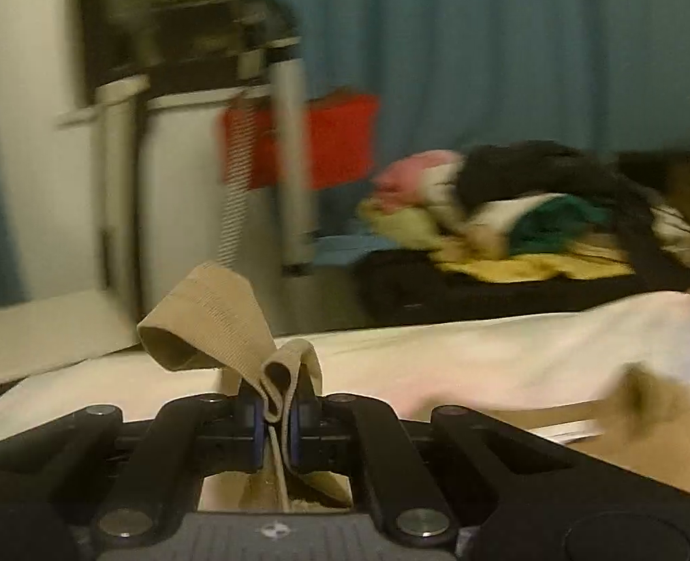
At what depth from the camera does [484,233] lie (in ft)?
3.407

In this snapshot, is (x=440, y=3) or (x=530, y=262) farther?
(x=440, y=3)

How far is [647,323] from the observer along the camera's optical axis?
48.0cm

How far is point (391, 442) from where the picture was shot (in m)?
0.088

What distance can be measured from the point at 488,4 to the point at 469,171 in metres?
0.641

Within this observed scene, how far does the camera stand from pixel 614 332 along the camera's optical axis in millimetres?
474

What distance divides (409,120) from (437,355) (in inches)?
43.84

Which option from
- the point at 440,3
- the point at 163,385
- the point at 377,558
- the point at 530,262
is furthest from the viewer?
the point at 440,3

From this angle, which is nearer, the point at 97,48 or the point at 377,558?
the point at 377,558

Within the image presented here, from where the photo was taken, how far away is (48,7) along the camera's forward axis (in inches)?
51.80

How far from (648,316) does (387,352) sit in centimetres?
29.5

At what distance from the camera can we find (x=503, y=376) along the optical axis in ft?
1.442

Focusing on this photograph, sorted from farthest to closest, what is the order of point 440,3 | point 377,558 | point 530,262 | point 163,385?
point 440,3 > point 530,262 > point 163,385 > point 377,558

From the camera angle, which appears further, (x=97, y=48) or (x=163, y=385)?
(x=97, y=48)

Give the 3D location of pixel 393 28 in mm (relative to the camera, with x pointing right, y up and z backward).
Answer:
(154, 707, -1327)

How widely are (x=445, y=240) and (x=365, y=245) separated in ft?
0.622

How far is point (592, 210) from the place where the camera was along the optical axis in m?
1.030

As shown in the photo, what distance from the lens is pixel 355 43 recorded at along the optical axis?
4.424 ft

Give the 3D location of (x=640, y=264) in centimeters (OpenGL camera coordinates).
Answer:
(62.1, 2.3, -94.2)

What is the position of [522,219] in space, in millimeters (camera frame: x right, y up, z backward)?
(366, 119, -1001)

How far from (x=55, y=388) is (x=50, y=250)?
56.77 inches

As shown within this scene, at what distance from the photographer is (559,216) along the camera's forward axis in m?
1.008

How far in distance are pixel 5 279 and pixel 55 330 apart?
2.034 feet
